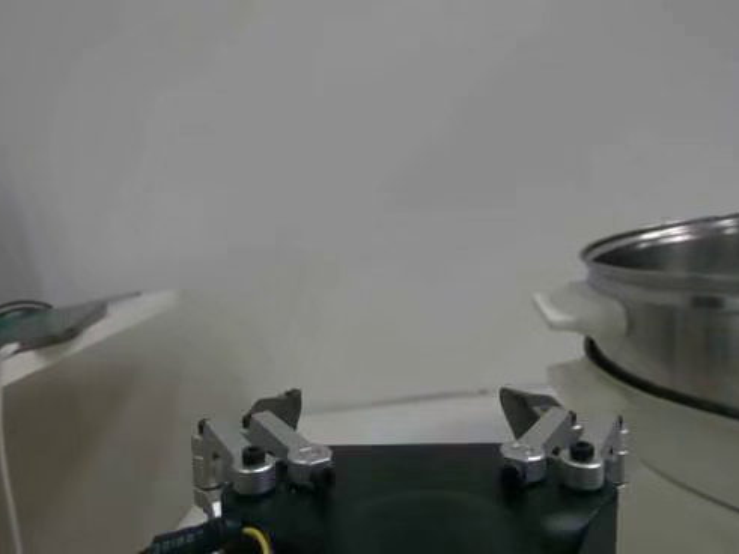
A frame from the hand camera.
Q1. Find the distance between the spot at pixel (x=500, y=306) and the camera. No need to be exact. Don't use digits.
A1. twenty-six inches

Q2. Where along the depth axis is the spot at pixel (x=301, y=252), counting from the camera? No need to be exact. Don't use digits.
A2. twenty-seven inches

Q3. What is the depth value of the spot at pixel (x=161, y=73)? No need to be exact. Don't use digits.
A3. twenty-seven inches

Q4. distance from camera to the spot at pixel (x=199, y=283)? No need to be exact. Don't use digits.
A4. twenty-eight inches

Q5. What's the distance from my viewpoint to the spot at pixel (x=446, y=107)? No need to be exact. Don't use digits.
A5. twenty-five inches

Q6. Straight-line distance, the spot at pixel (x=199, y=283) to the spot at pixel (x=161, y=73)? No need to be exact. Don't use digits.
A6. twelve inches

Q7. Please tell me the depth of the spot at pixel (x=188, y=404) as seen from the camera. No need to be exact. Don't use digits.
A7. thirty inches

